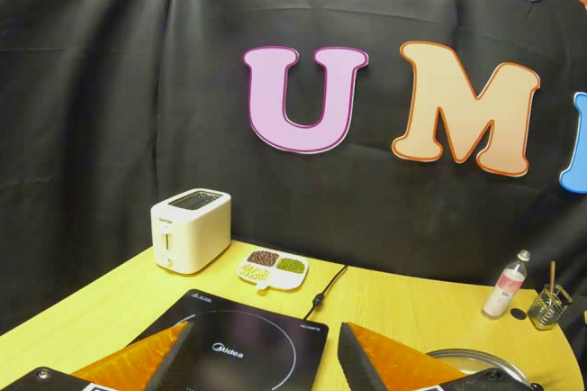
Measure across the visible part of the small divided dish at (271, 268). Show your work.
Real span ≈ 16.5 cm
Edge pixels: (236, 269), (307, 269)
Apparent span = 307 - 236 = 71 px
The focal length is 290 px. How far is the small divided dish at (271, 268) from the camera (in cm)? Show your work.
Depth = focal length · real span / apparent span = 290 · 16.5 / 71 = 67.4 cm
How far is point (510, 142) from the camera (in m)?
0.46
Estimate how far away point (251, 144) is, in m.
0.69
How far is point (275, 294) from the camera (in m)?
0.57
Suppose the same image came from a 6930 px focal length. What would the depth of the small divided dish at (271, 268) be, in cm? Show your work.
Depth = focal length · real span / apparent span = 6930 · 16.5 / 71 = 1610.5 cm
